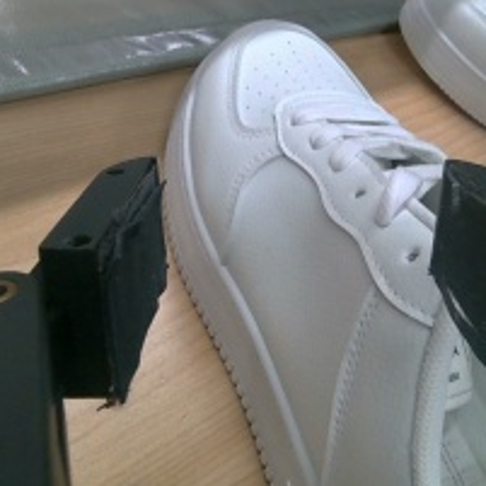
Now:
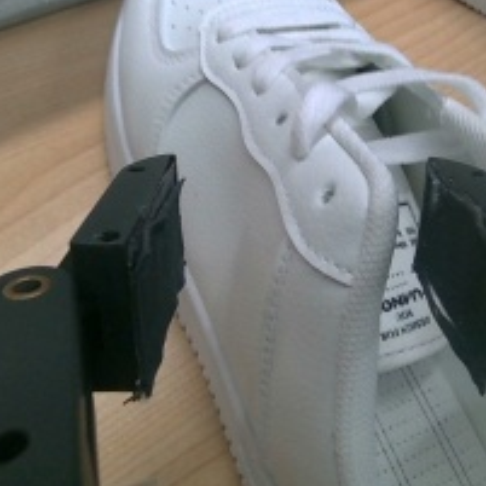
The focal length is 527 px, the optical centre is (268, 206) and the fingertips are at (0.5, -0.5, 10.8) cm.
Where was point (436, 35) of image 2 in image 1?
[436, 138]
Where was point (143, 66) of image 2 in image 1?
[221, 137]
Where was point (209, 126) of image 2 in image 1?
[284, 194]
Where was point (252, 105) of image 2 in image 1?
[330, 180]
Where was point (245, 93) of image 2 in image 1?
[322, 169]
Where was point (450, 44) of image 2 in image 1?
[449, 147]
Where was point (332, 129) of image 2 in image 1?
[409, 205]
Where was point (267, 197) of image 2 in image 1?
[350, 254]
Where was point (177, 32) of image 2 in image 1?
[252, 113]
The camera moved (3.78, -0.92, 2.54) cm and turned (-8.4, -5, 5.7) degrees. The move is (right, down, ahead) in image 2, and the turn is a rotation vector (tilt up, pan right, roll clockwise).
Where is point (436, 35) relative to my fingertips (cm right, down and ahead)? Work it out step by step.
Match in image 1: (436, 138)
Lens distortion: small
With the camera's turn undone = (436, 138) rotated by (8.4, 5, -5.7) degrees = (483, 34)
Parallax in x = 483 − 436 = 47 px
Pixels from centre = 483 − 268 = 215 px
Depth = (focal length × move right − pixels from centre × move ahead) ÷ parallax = (527 × 3.78 − 215 × 2.54) ÷ 47 = (1992.06 − 546.1) ÷ 47 = 1445.96 ÷ 47 = 30.8 cm
Right of the camera = (x − centre x) × depth ÷ focal length = (436 − 268) × 30.8 ÷ 527 = 9.8 cm
Down from the camera = (y − centre y) × depth ÷ focal length = (35 − 206) × 30.8 ÷ 527 = -10.0 cm
Offset = (right, down, depth) − fingertips = (9.8, -10.0, 30.8) − (0.5, -0.5, 10.8) = (9.3, -9.5, 20.0) cm
If I closed now, would that point be between the fingertips? no
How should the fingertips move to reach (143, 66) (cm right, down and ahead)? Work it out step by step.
Match in image 1: (221, 137)
Lens distortion: small
With the camera's turn undone = (221, 137) rotated by (8.4, 5, -5.7) degrees = (256, 60)
Parallax in x = 256 − 143 = 113 px
Pixels from centre = 256 − 268 = -12 px
Depth = (focal length × move right − pixels from centre × move ahead) ÷ parallax = (527 × 3.78 − (-12) × 2.54) ÷ 113 = (1992.06 − (-30.48)) ÷ 113 = 2022.54 ÷ 113 = 17.9 cm
Right of the camera = (x − centre x) × depth ÷ focal length = (143 − 268) × 17.9 ÷ 527 = -4.2 cm
Down from the camera = (y − centre y) × depth ÷ focal length = (66 − 206) × 17.9 ÷ 527 = -4.8 cm
Offset = (right, down, depth) − fingertips = (-4.2, -4.8, 17.9) − (0.5, -0.5, 10.8) = (-4.7, -4.3, 7.1) cm
If I closed now, would that point be between the fingertips? no
